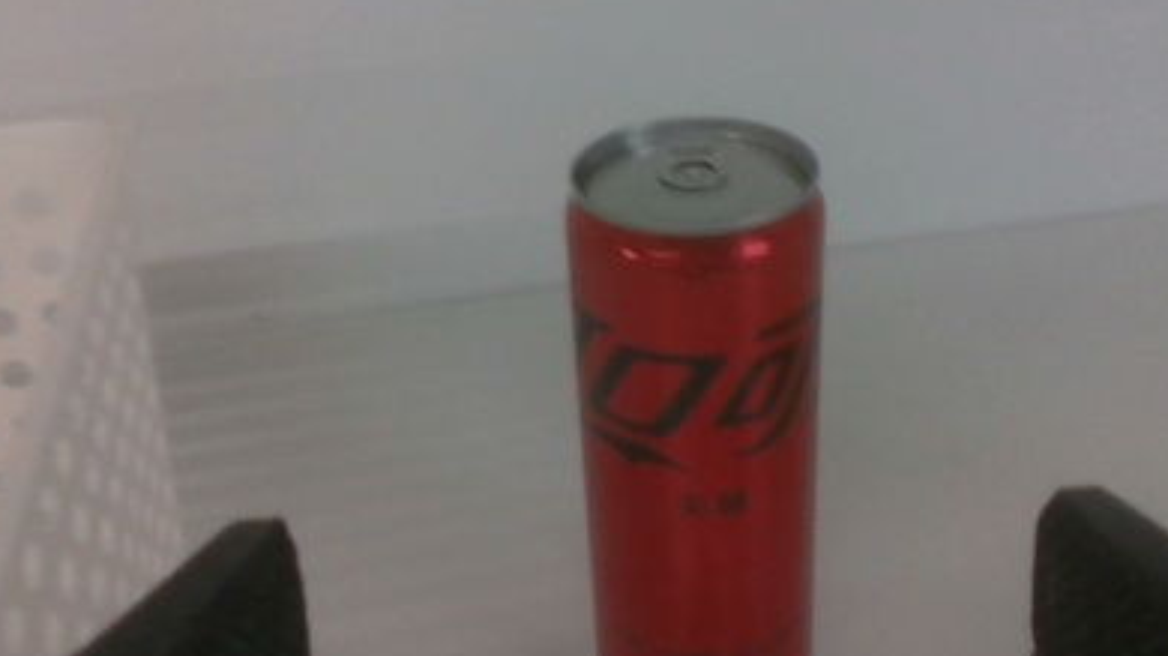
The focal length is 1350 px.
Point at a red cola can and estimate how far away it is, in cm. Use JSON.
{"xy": [696, 214], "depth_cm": 27.9}
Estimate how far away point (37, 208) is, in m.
0.35
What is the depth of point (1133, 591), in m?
0.10
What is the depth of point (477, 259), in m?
0.52
